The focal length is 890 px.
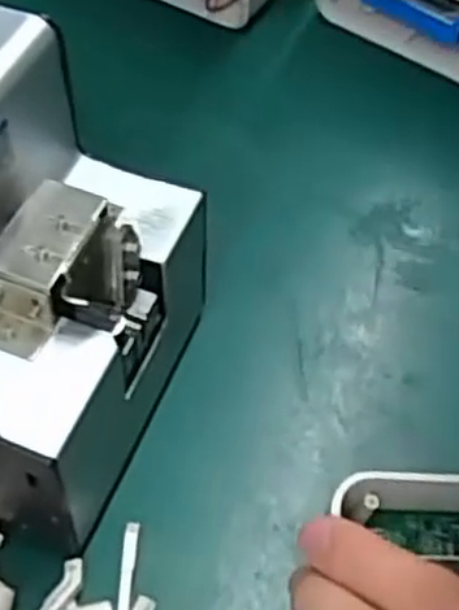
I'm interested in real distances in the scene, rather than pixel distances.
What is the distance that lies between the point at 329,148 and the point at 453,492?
0.21m

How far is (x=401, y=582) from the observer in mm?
256

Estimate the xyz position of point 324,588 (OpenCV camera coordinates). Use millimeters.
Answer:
(28, 83, 272)

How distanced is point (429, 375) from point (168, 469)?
4.65 inches

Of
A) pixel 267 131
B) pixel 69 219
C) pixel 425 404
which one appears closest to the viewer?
pixel 69 219

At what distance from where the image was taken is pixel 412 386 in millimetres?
385

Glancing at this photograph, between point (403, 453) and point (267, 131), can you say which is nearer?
point (403, 453)

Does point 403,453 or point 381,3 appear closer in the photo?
point 403,453

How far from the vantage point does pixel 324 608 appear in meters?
0.27

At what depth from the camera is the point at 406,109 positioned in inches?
19.66

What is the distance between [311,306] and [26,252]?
16.2cm

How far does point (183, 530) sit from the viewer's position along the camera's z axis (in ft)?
1.15

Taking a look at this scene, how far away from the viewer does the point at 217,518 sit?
1.159 feet

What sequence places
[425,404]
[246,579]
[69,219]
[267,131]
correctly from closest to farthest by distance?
1. [69,219]
2. [246,579]
3. [425,404]
4. [267,131]

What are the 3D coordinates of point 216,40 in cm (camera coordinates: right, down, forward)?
(-0.8, -16.0, 52.8)

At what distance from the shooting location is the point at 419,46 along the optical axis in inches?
20.14

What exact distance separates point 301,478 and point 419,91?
0.25m

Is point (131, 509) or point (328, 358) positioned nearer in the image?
point (131, 509)

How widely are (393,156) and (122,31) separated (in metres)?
0.19

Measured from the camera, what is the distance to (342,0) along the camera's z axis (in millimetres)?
531

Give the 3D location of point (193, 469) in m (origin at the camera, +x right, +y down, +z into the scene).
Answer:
(-0.015, 0.065, 0.364)

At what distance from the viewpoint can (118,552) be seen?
1.112ft

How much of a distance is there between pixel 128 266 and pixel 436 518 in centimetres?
13.9
